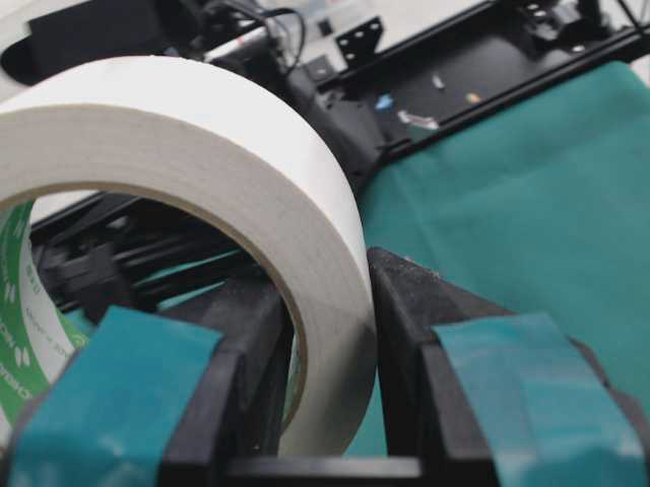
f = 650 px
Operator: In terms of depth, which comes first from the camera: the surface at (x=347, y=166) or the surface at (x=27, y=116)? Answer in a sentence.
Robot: Measured from the camera, the closer of the surface at (x=347, y=166) and the surface at (x=27, y=116) is the surface at (x=27, y=116).
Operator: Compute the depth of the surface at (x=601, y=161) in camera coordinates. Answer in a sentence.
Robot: Looking through the camera, the surface at (x=601, y=161) is about 51.4 cm away.
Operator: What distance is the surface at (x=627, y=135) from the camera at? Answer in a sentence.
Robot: The camera is separated from the surface at (x=627, y=135) by 52.2 cm.
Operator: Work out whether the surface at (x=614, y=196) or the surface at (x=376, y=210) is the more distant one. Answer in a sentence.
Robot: Of the pair the surface at (x=614, y=196) and the surface at (x=376, y=210), the one farther out is the surface at (x=376, y=210).
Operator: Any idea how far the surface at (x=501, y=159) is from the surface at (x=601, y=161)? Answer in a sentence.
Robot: The Euclidean distance from the surface at (x=501, y=159) to the surface at (x=601, y=161) measures 8.3 cm.
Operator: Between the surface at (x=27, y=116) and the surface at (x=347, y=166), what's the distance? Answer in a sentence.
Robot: The 3D distance between the surface at (x=27, y=116) and the surface at (x=347, y=166) comes to 50.6 cm.
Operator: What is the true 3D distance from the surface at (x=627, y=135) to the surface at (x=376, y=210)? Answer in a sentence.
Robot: The distance separating the surface at (x=627, y=135) and the surface at (x=376, y=210) is roughly 21.5 cm.
